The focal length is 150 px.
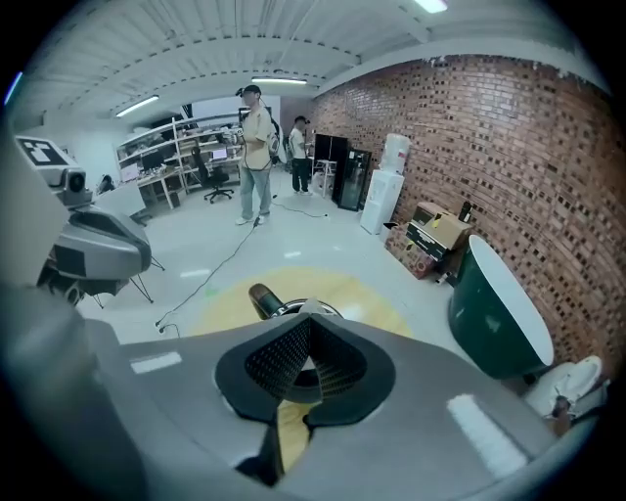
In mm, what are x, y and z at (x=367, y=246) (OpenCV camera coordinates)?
(707, -2, 1805)

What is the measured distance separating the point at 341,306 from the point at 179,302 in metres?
1.447

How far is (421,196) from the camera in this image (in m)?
1.525

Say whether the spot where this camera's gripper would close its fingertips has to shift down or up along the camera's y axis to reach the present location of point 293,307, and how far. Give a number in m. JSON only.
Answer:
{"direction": "down", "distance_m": 0.024}

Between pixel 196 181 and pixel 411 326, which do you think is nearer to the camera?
pixel 411 326

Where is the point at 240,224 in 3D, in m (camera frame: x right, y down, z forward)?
(-1.040, -0.316, 2.014)

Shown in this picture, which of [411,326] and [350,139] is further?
[350,139]

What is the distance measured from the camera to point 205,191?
3.189m

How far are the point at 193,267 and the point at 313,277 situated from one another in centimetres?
155.5

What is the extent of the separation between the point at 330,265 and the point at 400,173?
1.418 metres

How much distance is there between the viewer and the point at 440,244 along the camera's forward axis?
1.094m

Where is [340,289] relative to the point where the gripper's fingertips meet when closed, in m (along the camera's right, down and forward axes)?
(0.094, 0.075, 0.319)

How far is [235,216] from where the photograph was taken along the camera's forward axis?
7.192 ft

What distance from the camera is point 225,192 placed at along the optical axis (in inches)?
116.10

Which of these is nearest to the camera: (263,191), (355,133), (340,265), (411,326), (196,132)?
(411,326)

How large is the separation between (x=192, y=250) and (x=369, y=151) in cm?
300.2

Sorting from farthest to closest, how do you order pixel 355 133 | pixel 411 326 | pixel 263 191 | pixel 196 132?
pixel 196 132
pixel 355 133
pixel 263 191
pixel 411 326

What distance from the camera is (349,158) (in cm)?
210.2

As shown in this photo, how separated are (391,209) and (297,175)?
6.536ft

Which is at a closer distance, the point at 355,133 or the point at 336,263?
the point at 336,263

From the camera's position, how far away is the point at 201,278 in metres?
1.244

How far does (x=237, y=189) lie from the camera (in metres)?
3.186

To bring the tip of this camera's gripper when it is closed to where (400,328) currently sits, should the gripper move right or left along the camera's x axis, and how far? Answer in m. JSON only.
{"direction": "right", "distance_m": 0.244}

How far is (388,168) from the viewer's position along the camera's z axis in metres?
1.536

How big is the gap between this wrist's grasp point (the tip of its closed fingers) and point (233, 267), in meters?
1.522

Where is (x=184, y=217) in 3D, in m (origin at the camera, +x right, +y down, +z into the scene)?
(-2.300, -0.517, 2.159)

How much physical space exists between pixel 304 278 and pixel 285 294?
3.19 inches
